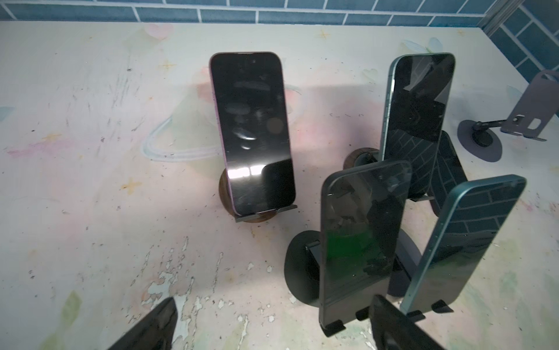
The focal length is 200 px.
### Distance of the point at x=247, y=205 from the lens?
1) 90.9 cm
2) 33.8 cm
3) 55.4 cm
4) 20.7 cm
4)

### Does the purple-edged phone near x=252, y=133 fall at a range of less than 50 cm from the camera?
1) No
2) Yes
2)

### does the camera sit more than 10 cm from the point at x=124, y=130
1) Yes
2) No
1)

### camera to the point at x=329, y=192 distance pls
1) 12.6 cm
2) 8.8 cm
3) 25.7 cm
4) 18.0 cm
1)

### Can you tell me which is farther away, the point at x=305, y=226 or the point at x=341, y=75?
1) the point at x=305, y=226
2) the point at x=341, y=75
2)

